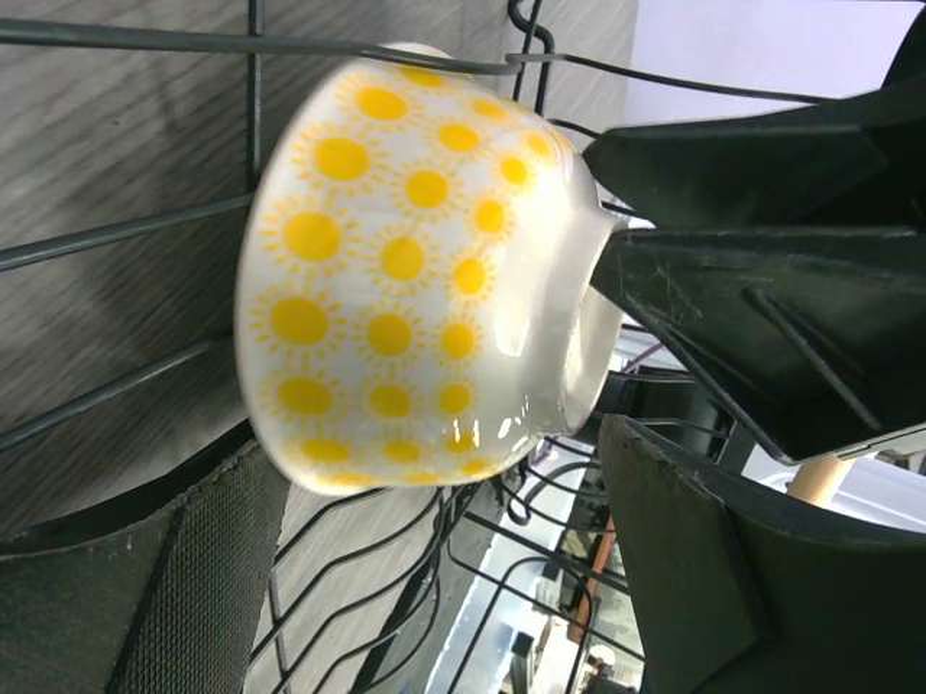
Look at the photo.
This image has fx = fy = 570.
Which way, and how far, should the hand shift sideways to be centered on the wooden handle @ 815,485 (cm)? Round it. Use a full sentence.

The left/right gap between the gripper fingers and the wooden handle @ 815,485 measures 24cm right.

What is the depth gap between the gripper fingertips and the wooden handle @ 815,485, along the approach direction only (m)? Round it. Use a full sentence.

The approach-axis offset between the TCP and the wooden handle @ 815,485 is 0.09m.

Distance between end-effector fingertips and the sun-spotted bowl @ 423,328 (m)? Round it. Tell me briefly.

Straight-line range from the fingertips to the sun-spotted bowl @ 423,328: 0.05m.

